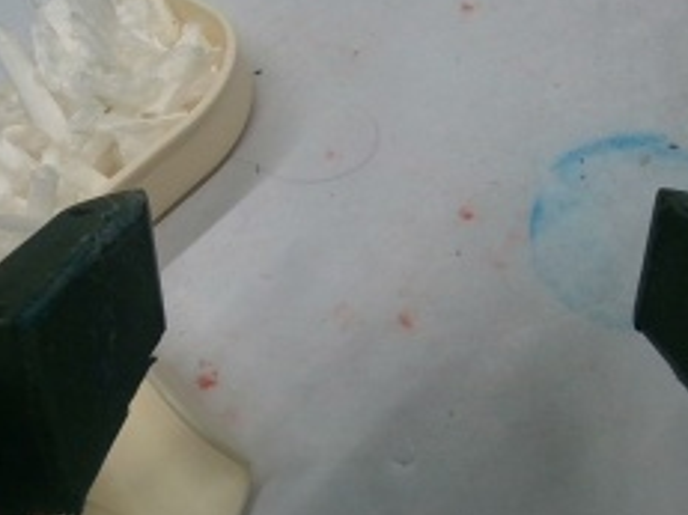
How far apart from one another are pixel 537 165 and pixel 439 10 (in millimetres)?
65

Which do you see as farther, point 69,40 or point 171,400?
point 69,40

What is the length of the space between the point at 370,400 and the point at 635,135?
8.5cm

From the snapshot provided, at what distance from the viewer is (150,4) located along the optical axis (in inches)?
7.67

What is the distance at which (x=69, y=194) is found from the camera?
15.6cm

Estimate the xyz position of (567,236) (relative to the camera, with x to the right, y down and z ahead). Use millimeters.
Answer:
(48, -4, 137)

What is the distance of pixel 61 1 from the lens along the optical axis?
18.1 centimetres

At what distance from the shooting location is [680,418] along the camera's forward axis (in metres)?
0.112

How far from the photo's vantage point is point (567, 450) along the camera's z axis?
0.114 m

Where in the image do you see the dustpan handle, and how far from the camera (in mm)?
(153, 507), 130 mm

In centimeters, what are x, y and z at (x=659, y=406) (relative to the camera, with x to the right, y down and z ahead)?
(5.7, 2.7, 11.4)

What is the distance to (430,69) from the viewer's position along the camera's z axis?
0.175m

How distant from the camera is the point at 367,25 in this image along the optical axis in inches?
7.55

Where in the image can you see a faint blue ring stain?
(606, 233)

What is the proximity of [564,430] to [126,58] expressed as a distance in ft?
0.472

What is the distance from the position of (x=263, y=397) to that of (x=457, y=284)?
0.048 m

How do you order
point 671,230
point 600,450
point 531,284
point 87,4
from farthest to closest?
point 87,4
point 531,284
point 600,450
point 671,230

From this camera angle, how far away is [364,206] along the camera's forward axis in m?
0.156
